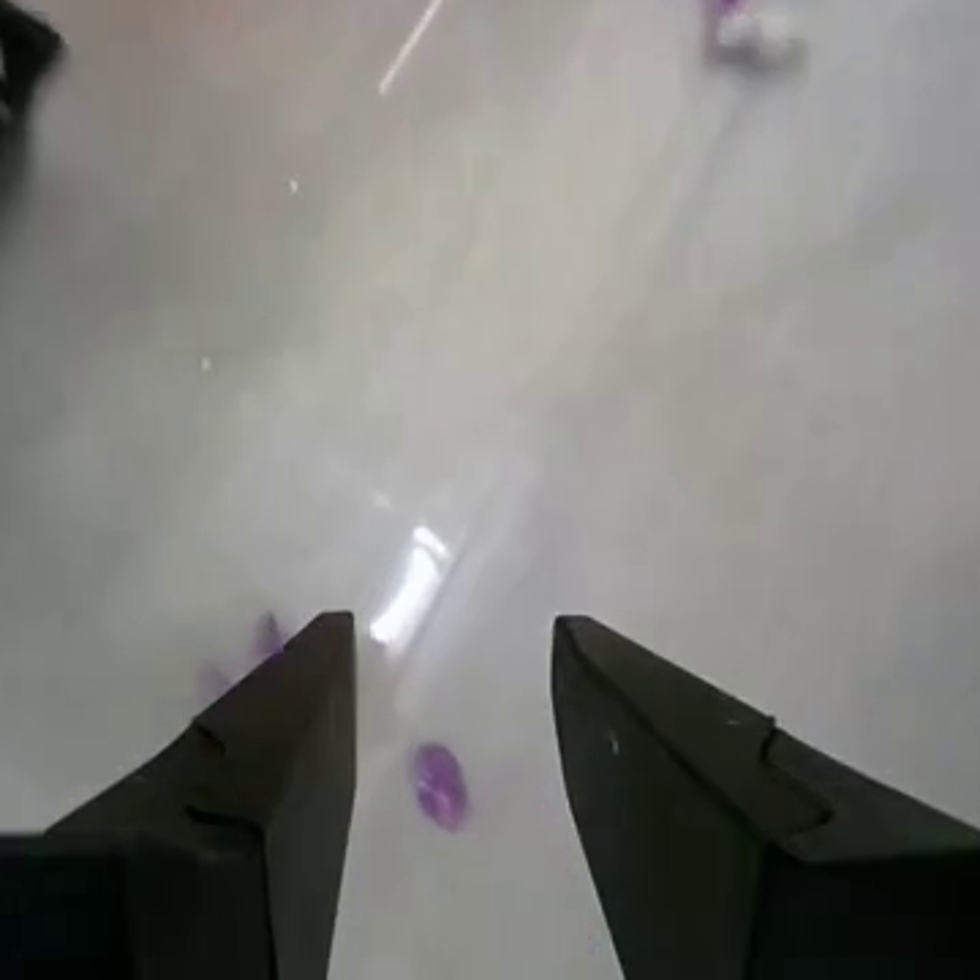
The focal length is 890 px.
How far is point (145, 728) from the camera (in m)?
0.24
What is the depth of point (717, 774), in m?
0.07
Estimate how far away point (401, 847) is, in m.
0.25
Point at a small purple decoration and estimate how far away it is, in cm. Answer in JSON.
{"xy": [439, 785], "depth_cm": 25.8}
